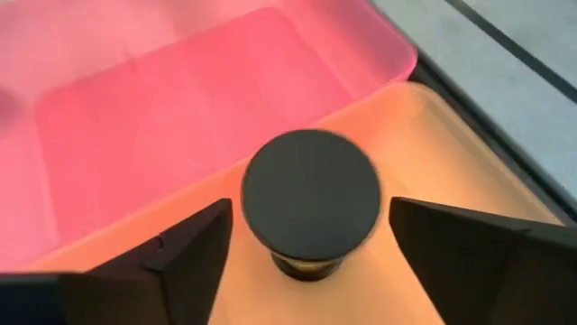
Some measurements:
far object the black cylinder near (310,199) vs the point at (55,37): The point at (55,37).
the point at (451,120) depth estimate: 14.8 cm.
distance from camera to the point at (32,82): 24.5 cm.
